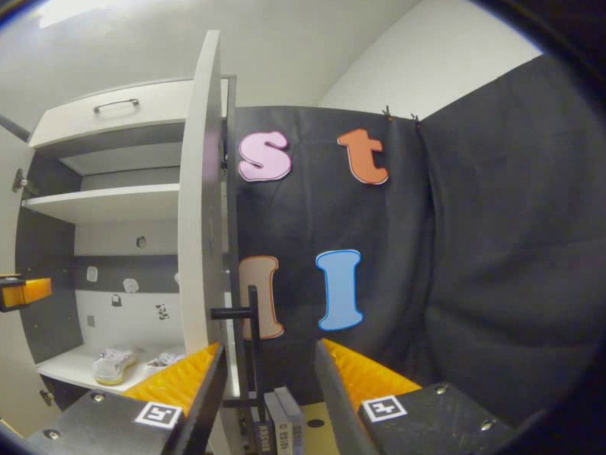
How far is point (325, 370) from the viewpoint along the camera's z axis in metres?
0.112

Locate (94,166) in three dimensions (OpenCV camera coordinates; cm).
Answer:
(-58.9, -21.8, 49.9)

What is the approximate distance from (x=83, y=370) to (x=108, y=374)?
122 millimetres

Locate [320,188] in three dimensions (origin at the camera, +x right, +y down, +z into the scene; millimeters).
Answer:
(62, -150, 817)

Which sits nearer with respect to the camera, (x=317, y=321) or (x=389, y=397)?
(x=389, y=397)

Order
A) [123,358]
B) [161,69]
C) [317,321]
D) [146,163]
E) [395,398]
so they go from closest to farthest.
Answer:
[395,398]
[123,358]
[146,163]
[317,321]
[161,69]

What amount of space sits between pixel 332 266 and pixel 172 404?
715 millimetres

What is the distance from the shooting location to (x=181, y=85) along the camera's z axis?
0.430 m

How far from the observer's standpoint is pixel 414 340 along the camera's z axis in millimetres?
767

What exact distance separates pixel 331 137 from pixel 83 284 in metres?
1.027

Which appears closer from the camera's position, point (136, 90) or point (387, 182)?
point (136, 90)

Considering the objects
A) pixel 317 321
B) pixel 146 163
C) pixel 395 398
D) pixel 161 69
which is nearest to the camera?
pixel 395 398

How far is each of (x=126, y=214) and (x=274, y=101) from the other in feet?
6.888

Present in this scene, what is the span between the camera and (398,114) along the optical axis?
3.800 feet

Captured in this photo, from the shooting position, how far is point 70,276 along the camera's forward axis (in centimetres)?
46.3

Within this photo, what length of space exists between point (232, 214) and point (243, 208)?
40.1cm

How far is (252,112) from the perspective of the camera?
872 mm

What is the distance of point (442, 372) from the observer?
632mm

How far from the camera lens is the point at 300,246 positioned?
0.770m

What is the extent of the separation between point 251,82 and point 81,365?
2338mm

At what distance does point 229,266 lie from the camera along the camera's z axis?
35.8 cm

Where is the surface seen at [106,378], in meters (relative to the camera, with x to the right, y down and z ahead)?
(-0.385, 0.347, 0.281)

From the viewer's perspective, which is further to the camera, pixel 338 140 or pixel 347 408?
pixel 338 140
